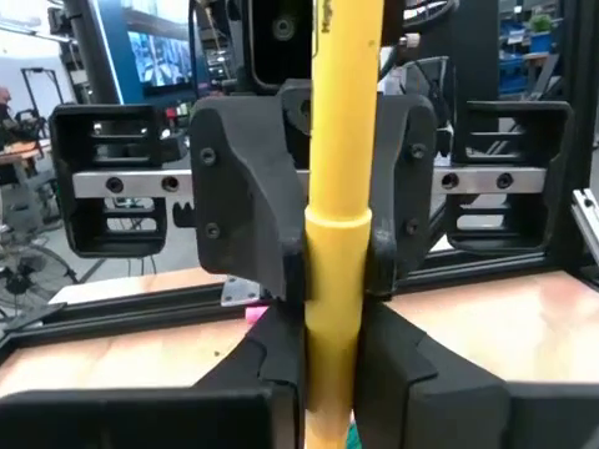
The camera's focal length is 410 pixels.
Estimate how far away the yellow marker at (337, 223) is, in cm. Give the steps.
Actual span ≈ 1.2 cm
Endpoints: (304, 222), (370, 225)
Apparent span = √((370 − 304)² + (225 − 222)²) = 66 px
Distance from the camera = focal length × actual span / apparent span = 410 × 1.2 / 66 = 7.5 cm
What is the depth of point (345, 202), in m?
0.07
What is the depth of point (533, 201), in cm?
15.3
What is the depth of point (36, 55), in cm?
488.4
